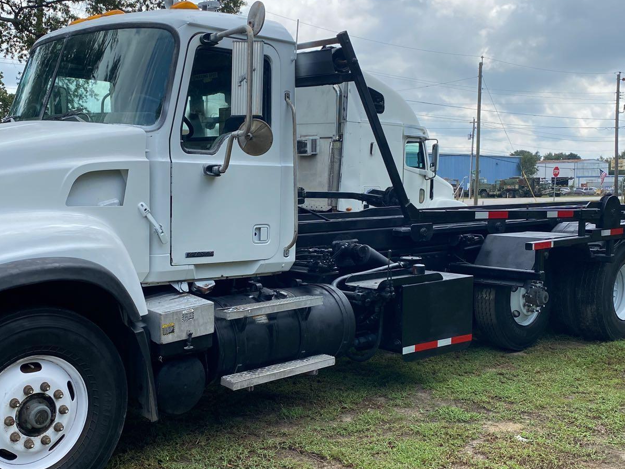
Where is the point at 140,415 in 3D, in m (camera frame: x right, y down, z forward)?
(-1.09, 1.14, 4.57)

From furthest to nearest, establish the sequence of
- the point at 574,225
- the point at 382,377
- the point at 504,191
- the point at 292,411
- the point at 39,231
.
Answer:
the point at 504,191, the point at 574,225, the point at 382,377, the point at 292,411, the point at 39,231

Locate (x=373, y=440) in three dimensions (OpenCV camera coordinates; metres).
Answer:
(0.40, 1.36, 4.86)

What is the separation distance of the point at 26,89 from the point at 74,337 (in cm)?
213

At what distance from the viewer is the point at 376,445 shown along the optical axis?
4.77m

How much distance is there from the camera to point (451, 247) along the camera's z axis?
741cm

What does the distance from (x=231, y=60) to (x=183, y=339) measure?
1676mm

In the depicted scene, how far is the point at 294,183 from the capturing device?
17.1 ft

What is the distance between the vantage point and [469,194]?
6626cm

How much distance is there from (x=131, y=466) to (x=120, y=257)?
1.31 meters

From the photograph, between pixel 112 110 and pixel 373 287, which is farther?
pixel 373 287

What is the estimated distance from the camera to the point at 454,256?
7.40 m

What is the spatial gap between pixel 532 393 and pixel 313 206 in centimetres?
354

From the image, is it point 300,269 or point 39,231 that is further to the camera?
point 300,269

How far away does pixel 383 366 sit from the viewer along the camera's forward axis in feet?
22.7

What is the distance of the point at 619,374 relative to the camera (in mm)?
6689

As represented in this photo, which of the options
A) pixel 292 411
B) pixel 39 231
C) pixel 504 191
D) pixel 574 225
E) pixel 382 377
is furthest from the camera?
pixel 504 191

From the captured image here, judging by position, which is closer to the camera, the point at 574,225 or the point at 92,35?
the point at 92,35

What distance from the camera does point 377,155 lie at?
1289cm

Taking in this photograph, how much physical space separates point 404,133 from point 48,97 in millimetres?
9470

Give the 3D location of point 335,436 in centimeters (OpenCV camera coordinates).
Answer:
(15, 136, 493)

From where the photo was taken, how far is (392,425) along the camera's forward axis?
5173 mm

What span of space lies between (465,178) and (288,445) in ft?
214
